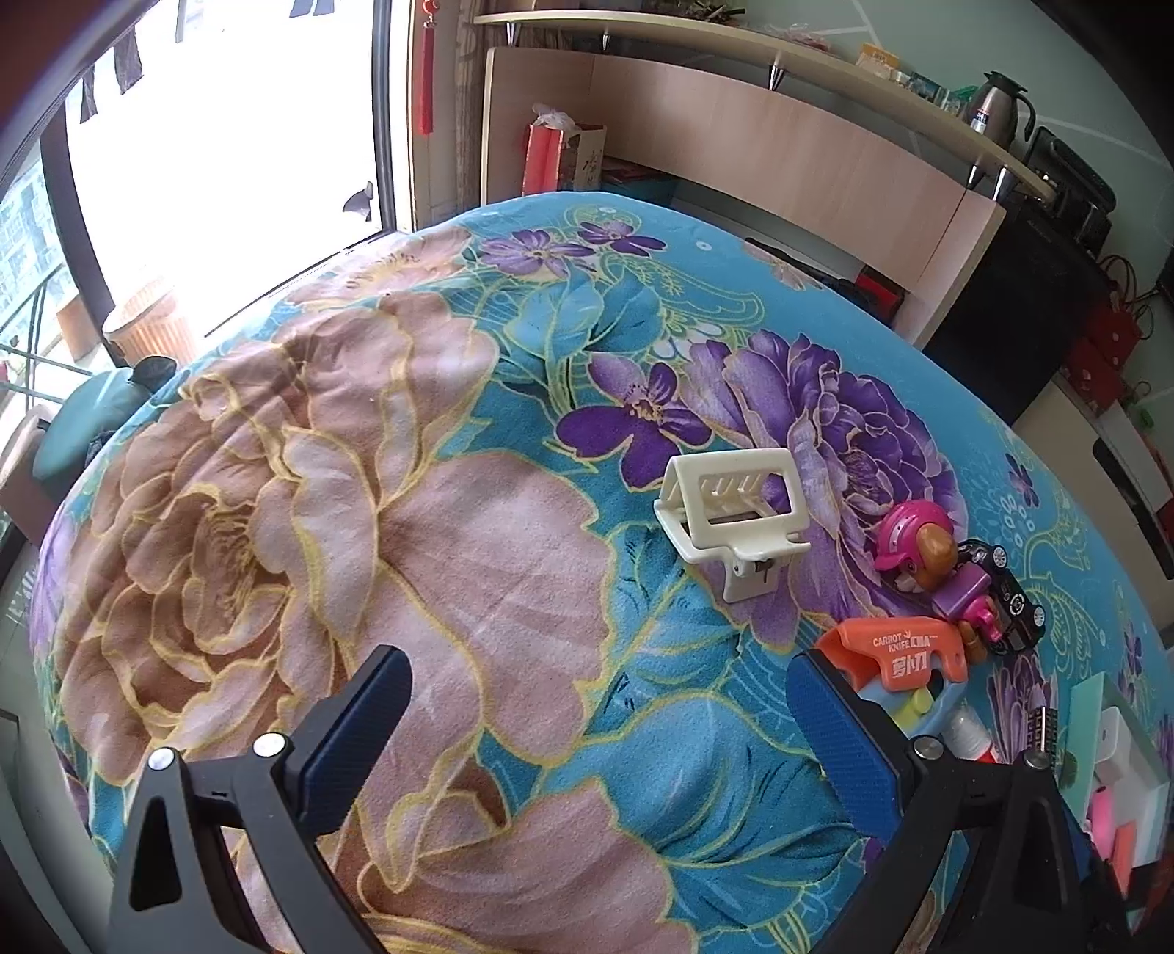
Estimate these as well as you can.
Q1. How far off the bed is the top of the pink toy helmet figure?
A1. approximately 3.1cm

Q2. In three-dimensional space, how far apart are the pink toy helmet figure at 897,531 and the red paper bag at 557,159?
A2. approximately 123.0cm

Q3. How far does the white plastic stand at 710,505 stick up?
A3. approximately 2.9cm

